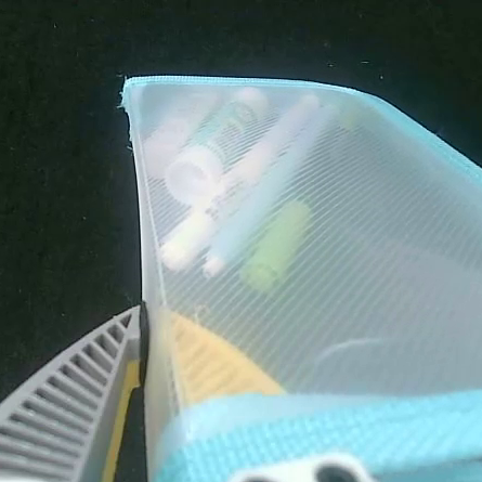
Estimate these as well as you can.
Question: Give me the width of the green marker, please. I need it in mm. Tell me briefly.
Answer: Probably around 18 mm.

Question: What's the distance from my viewpoint to the green marker? I need it in mm. Tell me briefly.
Answer: Somewhere near 228 mm.

